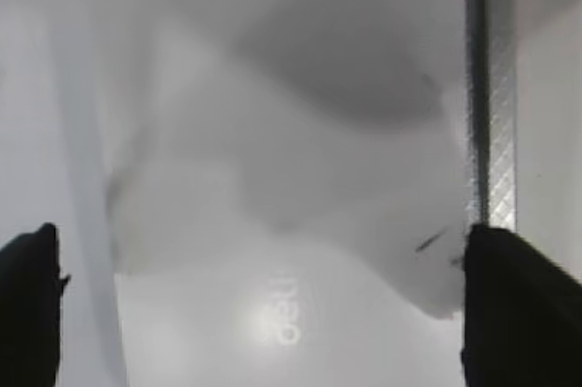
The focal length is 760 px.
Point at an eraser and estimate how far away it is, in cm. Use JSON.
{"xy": [286, 195], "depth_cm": 13.1}
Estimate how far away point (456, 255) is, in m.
0.131
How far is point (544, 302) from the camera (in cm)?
9.3
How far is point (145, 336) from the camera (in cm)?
14.1
